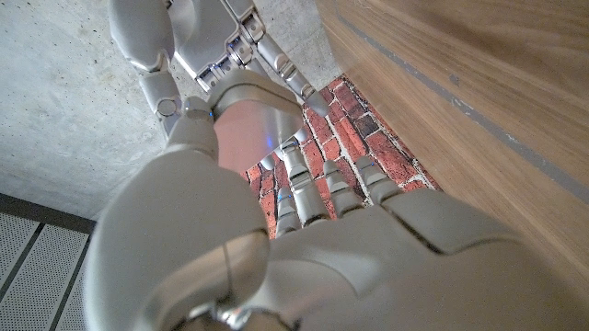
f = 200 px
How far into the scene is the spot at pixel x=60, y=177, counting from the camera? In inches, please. 35.9 inches
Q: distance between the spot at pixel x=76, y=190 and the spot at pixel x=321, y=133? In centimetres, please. 117.5 centimetres
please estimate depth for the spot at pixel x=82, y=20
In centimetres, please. 59.4 centimetres
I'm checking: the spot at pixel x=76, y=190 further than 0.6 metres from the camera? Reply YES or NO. YES
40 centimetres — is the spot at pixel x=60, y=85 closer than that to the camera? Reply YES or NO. NO
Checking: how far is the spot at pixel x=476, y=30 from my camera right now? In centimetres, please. 19.8 centimetres
